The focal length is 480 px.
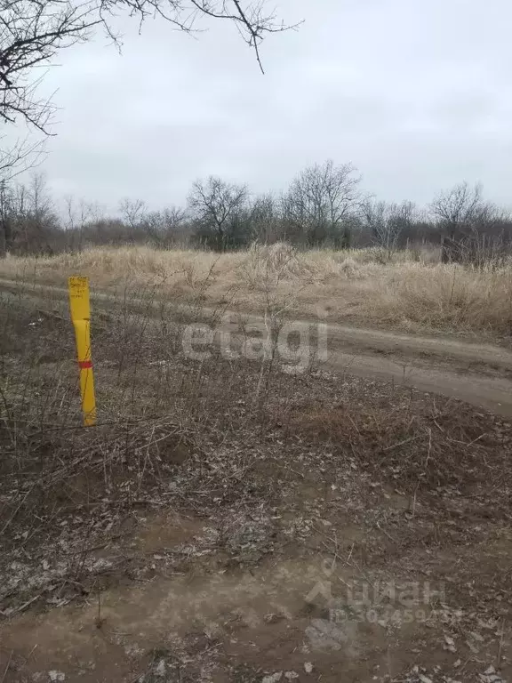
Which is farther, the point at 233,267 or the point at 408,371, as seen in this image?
the point at 233,267

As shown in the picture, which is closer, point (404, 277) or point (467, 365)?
point (467, 365)

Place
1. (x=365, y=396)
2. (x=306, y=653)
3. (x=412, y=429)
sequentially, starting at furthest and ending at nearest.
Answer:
(x=365, y=396) → (x=412, y=429) → (x=306, y=653)

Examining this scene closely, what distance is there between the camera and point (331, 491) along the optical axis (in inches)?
131

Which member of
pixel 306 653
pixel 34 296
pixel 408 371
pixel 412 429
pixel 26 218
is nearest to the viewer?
pixel 306 653

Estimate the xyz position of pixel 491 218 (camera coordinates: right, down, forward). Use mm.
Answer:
(15948, -8351, 32531)

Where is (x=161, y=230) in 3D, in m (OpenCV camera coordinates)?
(-7.88, -9.22, 39.94)

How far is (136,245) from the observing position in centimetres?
1922

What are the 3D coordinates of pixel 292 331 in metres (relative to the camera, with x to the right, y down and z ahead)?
(0.61, -0.17, 7.93)

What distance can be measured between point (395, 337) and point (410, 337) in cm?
24

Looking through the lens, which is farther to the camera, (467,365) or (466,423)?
(467,365)

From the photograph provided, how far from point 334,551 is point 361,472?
0.92 meters

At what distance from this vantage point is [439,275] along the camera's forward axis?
376 inches

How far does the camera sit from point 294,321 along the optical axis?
878 cm

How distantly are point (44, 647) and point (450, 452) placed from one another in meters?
3.03

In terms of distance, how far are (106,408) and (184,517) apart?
1426 millimetres

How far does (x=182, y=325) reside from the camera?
634 cm

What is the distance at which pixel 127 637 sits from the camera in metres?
2.13

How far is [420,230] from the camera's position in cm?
3866

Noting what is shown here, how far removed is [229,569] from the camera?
257 cm

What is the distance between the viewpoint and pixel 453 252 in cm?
1144

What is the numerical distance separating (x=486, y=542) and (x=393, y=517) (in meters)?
0.55

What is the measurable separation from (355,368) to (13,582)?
4411 millimetres
